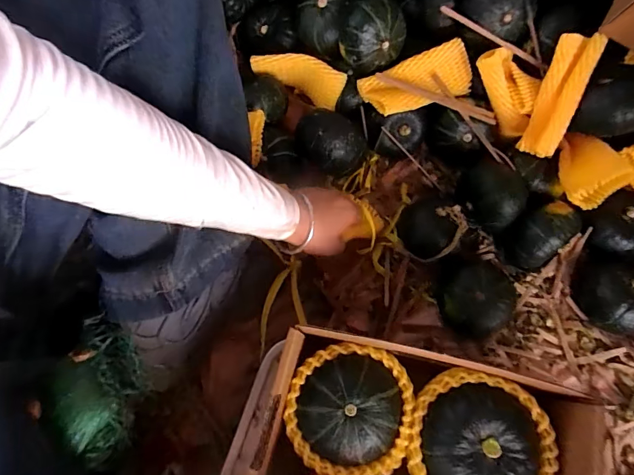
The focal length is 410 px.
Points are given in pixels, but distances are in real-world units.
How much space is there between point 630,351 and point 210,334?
1.698 feet

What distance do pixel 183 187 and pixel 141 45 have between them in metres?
0.105

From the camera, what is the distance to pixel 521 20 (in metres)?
0.487

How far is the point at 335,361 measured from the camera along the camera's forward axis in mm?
370

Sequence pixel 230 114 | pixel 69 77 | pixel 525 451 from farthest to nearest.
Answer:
pixel 230 114
pixel 525 451
pixel 69 77

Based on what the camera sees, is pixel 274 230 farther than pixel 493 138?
No

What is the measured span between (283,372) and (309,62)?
40.8 centimetres

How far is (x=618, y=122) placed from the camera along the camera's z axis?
47.9cm

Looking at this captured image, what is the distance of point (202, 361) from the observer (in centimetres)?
50.4

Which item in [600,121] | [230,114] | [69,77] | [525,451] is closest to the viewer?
[69,77]

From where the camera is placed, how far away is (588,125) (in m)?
0.491

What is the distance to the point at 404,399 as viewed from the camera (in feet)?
1.174

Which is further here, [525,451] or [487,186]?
[487,186]

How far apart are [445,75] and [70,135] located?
454 millimetres

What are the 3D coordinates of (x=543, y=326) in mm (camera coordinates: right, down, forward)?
(280, 110, 503)

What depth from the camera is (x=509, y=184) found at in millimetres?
488

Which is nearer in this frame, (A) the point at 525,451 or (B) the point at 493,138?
(A) the point at 525,451

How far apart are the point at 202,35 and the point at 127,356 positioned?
13.01 inches

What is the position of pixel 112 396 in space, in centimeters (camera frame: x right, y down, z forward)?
(-19.6, 15.2, 39.1)

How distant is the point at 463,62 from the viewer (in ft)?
1.739

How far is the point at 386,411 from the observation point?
0.345 m

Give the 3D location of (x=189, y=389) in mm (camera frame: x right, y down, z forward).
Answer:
(-153, 183, 490)

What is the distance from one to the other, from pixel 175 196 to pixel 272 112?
11.23 inches
